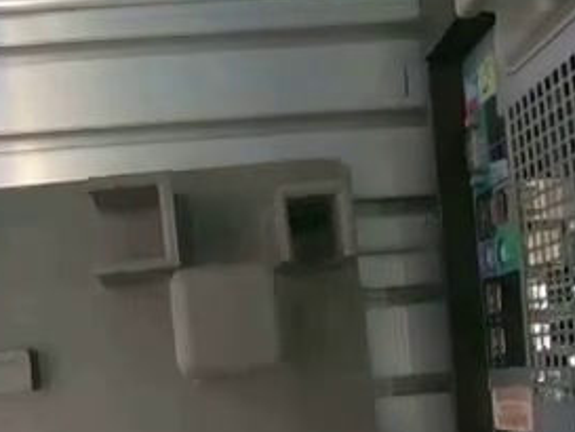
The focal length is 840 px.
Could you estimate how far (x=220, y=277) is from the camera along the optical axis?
22.0 centimetres

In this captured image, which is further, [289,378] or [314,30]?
[314,30]

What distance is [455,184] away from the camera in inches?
14.34

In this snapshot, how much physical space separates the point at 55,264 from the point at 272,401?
109 millimetres

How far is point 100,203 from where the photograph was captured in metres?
0.338

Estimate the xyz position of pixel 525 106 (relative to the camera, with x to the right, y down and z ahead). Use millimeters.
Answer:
(84, -38, 317)

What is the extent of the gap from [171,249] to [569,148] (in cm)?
14.3

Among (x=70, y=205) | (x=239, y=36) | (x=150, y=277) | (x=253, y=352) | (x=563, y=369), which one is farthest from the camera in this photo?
(x=239, y=36)

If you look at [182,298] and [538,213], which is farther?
[538,213]

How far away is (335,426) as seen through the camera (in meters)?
0.352

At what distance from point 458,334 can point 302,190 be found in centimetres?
9.2

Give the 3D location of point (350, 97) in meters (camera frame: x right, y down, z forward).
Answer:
(0.027, -0.051, 0.385)

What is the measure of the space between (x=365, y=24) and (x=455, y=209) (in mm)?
94

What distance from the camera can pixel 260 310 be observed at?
0.718 ft

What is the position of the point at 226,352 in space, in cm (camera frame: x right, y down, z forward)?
(-1.6, 3.6, 21.6)

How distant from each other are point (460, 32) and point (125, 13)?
0.143m

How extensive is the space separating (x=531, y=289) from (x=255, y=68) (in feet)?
0.505

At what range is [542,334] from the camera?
11.97 inches

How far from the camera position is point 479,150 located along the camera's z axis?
0.356 metres

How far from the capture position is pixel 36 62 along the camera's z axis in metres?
0.371

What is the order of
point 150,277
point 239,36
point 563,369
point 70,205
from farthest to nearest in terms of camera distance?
point 239,36 > point 70,205 > point 150,277 > point 563,369

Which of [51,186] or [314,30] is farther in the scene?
[314,30]

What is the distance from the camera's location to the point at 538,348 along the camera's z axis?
1.010 ft
